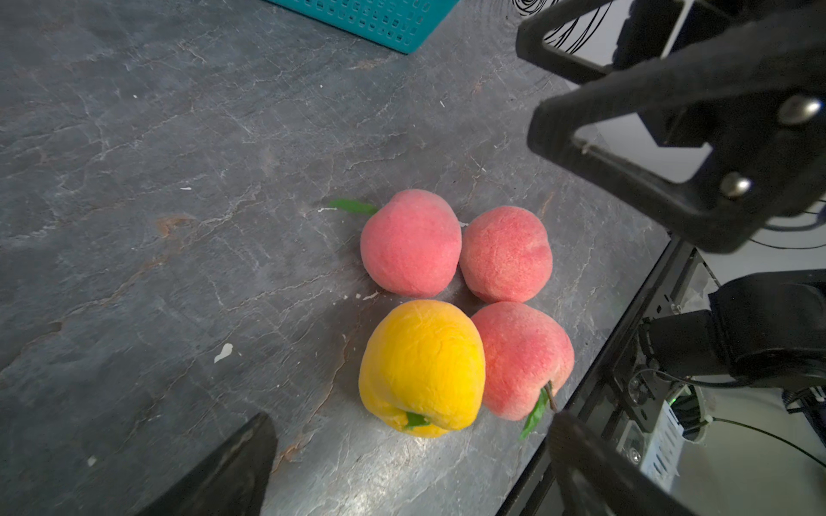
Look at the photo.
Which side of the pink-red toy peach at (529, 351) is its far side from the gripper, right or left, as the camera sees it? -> Right
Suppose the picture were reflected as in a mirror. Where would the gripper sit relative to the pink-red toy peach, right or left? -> Right
